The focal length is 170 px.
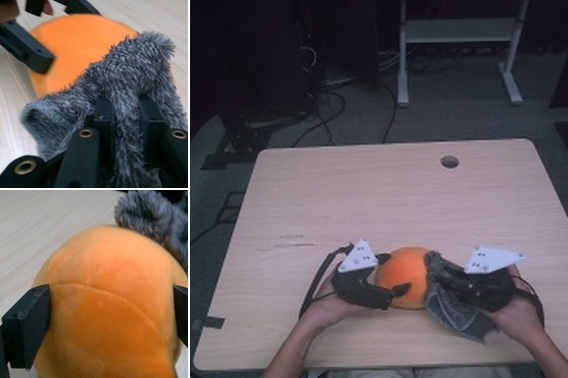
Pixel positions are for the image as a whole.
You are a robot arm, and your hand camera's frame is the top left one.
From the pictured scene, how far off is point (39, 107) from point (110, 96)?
0.134ft

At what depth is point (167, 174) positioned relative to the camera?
0.203 feet

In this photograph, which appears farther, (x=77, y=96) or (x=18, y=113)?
(x=18, y=113)

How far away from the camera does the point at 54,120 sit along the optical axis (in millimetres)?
94

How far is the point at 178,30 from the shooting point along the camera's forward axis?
0.306 metres

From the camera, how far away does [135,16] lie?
0.341 metres

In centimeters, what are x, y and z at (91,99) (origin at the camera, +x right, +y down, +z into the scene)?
(-0.1, 0.3, 9.1)

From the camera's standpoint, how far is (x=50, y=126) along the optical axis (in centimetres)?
10.0

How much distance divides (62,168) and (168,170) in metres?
0.038

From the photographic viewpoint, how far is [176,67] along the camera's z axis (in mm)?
243

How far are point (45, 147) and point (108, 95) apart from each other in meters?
0.052

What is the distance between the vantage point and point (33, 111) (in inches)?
3.99

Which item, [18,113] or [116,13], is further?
[116,13]

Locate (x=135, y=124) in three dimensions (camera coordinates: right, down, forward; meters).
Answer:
(0.019, 0.014, 0.078)

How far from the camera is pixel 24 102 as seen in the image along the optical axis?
213 mm

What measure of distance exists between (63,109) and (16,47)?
0.065 metres

